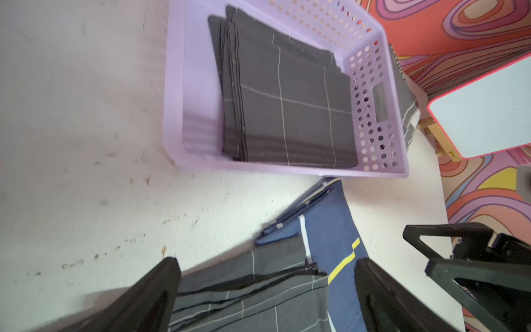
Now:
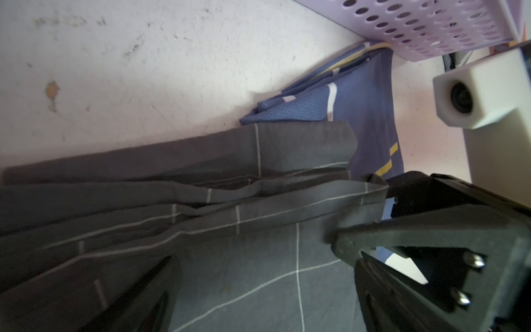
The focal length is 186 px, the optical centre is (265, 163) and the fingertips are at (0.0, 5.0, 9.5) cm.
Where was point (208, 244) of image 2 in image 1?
[227, 327]
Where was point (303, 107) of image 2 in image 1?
[285, 231]
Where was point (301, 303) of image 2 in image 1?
out of view
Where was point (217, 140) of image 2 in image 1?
[231, 260]
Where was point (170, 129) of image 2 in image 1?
[208, 257]
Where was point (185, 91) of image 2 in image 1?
[215, 235]
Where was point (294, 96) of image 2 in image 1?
[282, 224]
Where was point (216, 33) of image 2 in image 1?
[231, 202]
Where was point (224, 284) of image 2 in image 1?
out of view
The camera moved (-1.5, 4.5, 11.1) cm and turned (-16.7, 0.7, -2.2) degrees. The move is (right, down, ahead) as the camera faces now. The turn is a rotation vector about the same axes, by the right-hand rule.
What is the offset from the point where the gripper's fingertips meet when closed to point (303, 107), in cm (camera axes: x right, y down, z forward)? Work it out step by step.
Match in image 1: (285, 231)
Lens distortion: small, but non-square pixels can throw off triangulation
Depth ≈ 12.2 cm
Right of the camera ≈ 2.5 cm
Down from the camera ≈ -3.4 cm
From the fingertips = (right, down, depth) - fingertips = (2.5, -3.4, 12.2) - (0.0, 5.0, 9.5) = (2.5, -8.4, 2.7) cm
If I closed now, would that point be between the fingertips? no
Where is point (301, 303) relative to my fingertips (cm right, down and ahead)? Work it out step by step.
Match in image 1: out of view, so can't triangulate
Depth ≈ 13.3 cm
Right of the camera ≈ 2.5 cm
Down from the camera ≈ 9.4 cm
From the fingertips = (right, down, depth) - fingertips = (2.5, 9.4, 13.3) - (0.0, 5.0, 9.5) = (2.5, 4.4, 3.8) cm
If I closed now, would that point be between the fingertips? no
